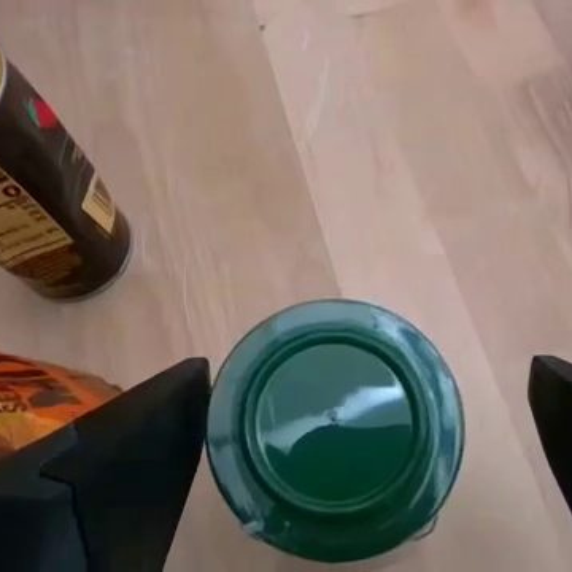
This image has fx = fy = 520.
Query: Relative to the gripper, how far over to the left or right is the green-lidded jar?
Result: Looks like 8mm left.
